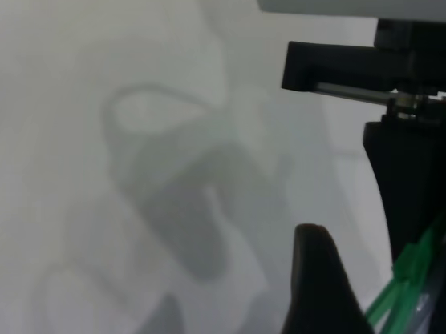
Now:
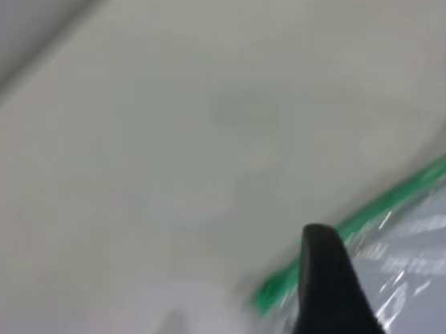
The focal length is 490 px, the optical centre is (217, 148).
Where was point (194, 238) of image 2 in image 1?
out of view
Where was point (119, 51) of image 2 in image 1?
out of view
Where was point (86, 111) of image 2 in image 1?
out of view
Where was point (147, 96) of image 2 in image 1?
out of view
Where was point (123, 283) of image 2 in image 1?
out of view
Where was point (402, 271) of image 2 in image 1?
out of view
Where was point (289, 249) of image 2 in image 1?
out of view
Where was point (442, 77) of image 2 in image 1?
[0, 295]
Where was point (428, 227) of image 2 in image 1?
out of view
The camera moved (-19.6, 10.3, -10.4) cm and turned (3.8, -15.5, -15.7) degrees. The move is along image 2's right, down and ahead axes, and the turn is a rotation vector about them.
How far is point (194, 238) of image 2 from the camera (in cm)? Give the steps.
Match in image 1: out of view, so can't triangulate
Estimated depth ≈ 25.8 cm
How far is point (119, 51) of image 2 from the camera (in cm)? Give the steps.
Match in image 1: out of view, so can't triangulate
Estimated depth ≈ 29.6 cm
